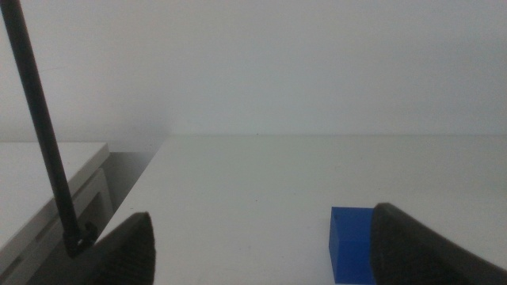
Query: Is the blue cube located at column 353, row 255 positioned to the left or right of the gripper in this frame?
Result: right
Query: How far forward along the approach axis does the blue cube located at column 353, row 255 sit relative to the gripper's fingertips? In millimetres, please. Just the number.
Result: 153
